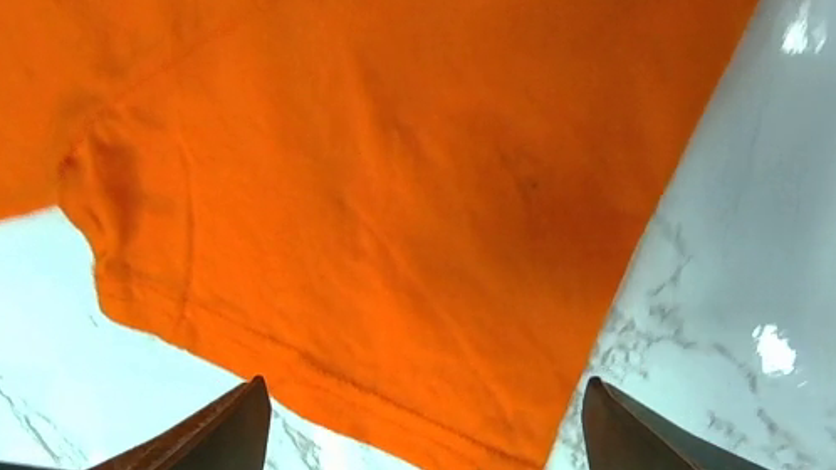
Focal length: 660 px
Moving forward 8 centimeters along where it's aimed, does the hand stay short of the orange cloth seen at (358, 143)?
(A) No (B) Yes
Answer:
(A) No
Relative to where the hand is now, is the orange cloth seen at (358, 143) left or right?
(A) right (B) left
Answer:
(B) left
